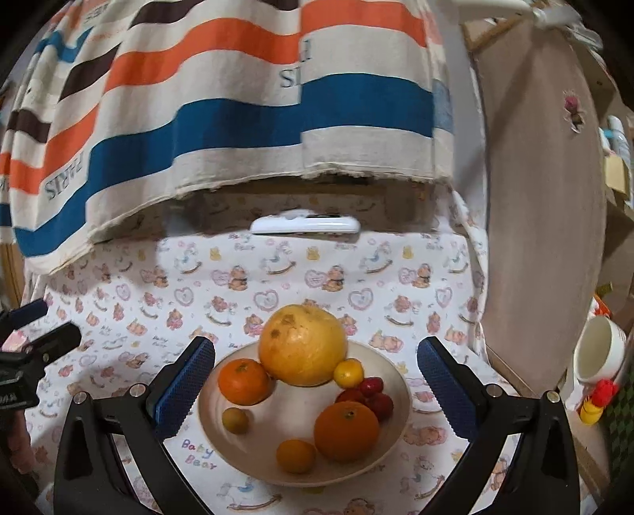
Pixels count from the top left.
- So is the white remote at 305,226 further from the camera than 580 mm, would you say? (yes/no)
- no
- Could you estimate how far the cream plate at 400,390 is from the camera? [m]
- approximately 0.199 m
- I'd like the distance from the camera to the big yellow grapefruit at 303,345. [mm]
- approximately 206 mm
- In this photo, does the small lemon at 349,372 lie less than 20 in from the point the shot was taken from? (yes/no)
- yes
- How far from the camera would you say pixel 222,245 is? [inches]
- approximately 12.3 in
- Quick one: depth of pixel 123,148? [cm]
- approximately 20.8 cm
